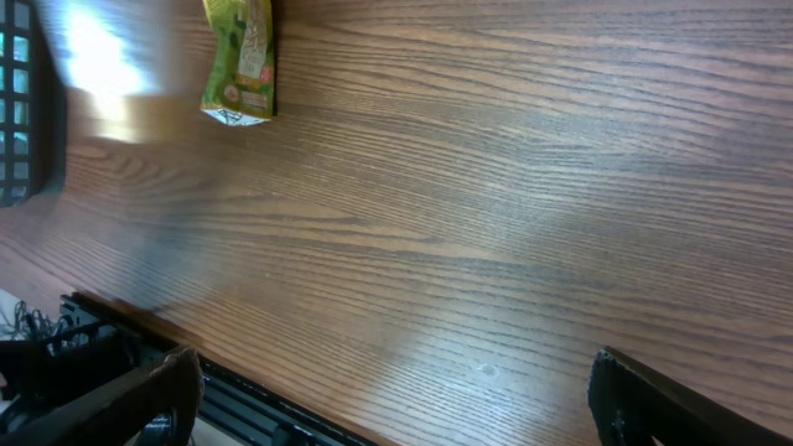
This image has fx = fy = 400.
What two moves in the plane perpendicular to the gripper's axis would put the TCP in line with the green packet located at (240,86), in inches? 5.4 to the left; 1.3 up
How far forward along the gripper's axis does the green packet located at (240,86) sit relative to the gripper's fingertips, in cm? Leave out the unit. 29.9
